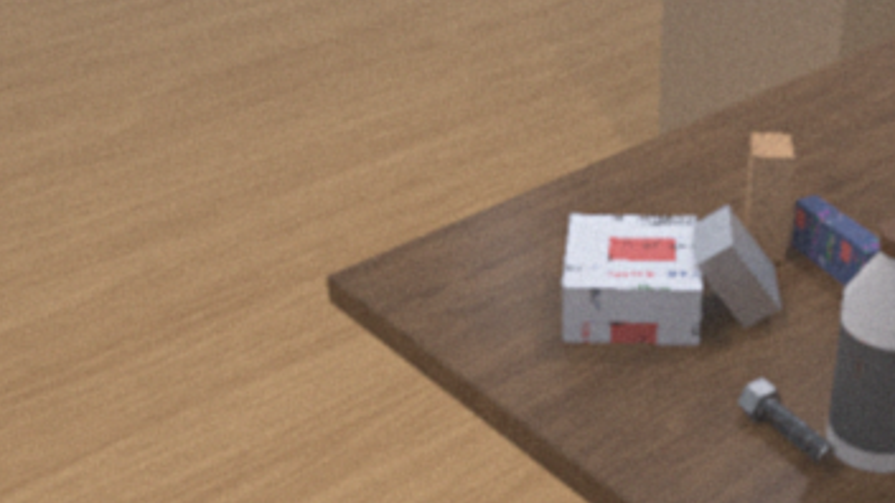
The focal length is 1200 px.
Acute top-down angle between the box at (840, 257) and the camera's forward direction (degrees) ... 20°
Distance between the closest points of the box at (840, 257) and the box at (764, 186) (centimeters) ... 0.8 cm
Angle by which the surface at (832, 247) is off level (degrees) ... 89°
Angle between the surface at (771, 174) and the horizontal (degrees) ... 90°
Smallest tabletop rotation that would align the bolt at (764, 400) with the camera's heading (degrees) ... 26°
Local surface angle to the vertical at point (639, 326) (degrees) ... 0°
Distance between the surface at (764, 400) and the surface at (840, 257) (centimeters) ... 20.2 cm
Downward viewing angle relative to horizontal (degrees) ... 31°
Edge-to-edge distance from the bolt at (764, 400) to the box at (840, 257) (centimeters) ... 16.1 cm
